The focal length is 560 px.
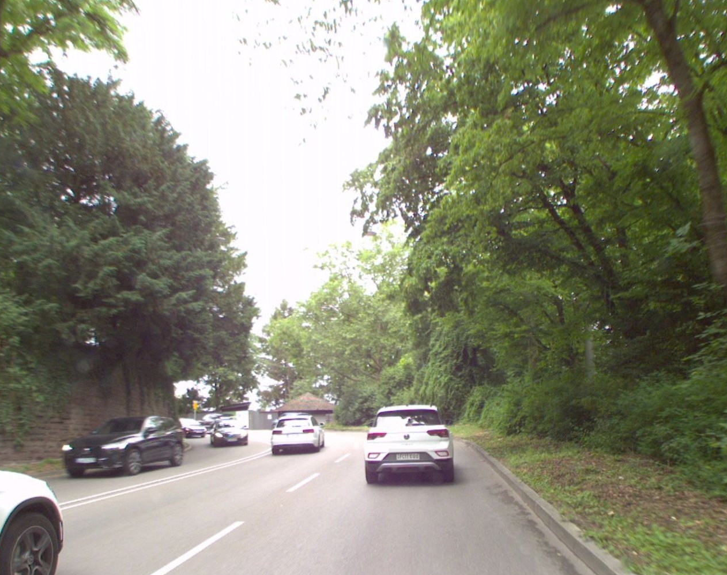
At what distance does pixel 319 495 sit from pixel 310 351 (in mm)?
33194

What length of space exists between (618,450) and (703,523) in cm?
690

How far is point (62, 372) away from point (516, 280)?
16.5 m

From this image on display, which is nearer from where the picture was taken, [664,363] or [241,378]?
[664,363]

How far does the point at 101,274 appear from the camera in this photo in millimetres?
16210

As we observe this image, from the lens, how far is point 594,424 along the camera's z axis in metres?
13.9

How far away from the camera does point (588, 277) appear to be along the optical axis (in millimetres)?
15423

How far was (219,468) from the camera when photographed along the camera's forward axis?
15.1 m

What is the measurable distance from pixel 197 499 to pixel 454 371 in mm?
22027

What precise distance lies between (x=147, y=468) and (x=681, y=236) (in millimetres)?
13715

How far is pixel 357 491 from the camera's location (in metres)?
9.80

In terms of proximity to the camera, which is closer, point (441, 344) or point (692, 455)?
point (692, 455)

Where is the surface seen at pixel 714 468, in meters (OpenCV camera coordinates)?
(4.03, 2.06, 6.44)

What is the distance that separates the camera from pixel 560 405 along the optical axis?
606 inches

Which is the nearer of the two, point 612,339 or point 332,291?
point 612,339

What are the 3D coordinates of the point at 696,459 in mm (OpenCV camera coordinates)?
(4394, 2249, 7386)

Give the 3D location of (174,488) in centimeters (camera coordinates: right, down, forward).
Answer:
(-395, 406, 1085)

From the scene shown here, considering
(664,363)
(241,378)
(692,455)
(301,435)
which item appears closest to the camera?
(692,455)

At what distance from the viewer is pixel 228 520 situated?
23.4 feet

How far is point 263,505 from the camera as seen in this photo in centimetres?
840

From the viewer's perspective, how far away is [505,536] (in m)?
6.18

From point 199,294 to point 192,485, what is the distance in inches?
406

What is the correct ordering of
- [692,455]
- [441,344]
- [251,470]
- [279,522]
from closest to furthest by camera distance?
1. [279,522]
2. [692,455]
3. [251,470]
4. [441,344]
